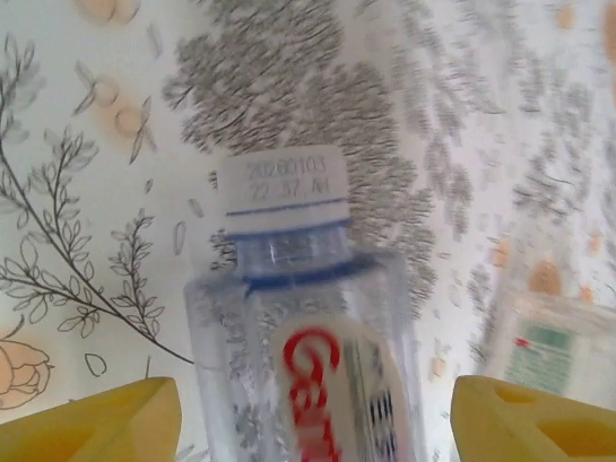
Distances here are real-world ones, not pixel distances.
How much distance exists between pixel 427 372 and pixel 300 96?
0.127 meters

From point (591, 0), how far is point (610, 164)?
0.338 feet

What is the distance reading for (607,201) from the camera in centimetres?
29.0

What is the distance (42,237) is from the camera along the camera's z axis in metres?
0.105

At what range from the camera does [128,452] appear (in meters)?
0.069

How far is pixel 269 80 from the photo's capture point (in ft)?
0.454

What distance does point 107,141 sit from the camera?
112 mm

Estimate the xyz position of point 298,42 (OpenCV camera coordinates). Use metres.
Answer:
(-0.003, -0.062, 0.144)

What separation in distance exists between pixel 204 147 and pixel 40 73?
43 mm

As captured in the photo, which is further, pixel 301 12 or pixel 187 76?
pixel 301 12

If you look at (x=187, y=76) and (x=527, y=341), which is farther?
(x=527, y=341)

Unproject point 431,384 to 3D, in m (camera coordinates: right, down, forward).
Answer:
(0.054, 0.068, 0.192)

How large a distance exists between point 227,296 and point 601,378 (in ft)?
0.489

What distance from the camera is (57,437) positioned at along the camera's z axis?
0.071 m

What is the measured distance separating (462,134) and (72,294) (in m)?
0.166

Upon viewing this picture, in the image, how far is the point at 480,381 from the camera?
0.278 feet

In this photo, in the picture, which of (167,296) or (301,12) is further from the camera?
(301,12)

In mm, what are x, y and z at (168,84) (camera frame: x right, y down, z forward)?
(-38, -40, 120)

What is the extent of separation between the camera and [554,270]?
25.2cm

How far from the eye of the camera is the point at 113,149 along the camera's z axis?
113 millimetres

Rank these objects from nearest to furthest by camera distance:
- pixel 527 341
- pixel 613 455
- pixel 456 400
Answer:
pixel 613 455 → pixel 456 400 → pixel 527 341

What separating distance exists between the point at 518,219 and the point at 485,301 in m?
0.048

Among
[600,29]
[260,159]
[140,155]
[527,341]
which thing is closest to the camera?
[140,155]
